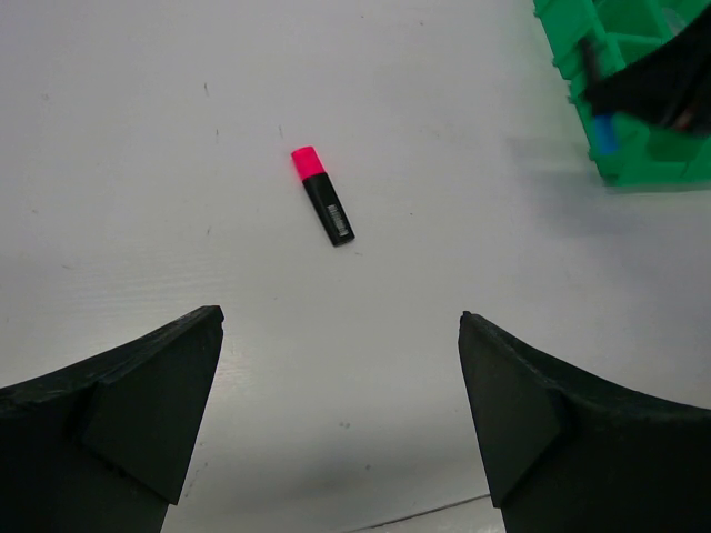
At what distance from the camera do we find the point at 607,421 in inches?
2.37

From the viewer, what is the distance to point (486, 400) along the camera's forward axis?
116 mm

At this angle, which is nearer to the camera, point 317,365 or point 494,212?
point 317,365

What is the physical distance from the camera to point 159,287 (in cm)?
37.0

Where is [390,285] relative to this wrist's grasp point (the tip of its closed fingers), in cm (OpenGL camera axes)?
(4.0, 0.2, -28.0)

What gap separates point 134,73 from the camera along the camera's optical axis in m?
0.427

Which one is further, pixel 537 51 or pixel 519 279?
pixel 537 51

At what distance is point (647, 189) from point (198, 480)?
0.626 m

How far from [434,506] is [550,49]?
609 millimetres

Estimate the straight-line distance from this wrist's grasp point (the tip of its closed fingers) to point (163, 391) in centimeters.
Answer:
6.1

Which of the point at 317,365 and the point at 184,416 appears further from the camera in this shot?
the point at 317,365

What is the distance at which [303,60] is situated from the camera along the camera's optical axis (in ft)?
1.603

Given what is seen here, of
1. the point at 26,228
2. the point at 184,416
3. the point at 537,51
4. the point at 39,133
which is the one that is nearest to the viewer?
the point at 184,416

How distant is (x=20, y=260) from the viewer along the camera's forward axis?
0.347m

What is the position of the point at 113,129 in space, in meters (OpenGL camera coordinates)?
(-0.225, 0.132, -0.403)

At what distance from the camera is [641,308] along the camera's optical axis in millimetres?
508

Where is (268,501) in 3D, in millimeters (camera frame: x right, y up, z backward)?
(-69, -182, -342)

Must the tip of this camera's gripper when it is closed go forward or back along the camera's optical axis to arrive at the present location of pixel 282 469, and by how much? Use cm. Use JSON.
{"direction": "forward", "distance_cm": 20.2}

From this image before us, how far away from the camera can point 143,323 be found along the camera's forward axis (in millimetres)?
358

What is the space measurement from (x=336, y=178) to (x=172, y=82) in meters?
0.189

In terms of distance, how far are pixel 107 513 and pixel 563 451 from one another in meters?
0.087

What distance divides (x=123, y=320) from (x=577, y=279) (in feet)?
1.527

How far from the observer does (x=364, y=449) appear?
0.374 metres

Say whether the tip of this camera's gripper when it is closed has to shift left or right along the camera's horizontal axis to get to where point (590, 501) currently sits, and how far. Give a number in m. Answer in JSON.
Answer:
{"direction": "right", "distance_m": 0.043}

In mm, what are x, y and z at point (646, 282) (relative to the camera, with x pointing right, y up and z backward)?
(351, -15, -522)

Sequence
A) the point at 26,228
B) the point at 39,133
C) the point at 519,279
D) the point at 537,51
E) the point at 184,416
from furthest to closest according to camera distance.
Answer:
1. the point at 537,51
2. the point at 519,279
3. the point at 39,133
4. the point at 26,228
5. the point at 184,416

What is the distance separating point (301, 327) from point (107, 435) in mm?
310
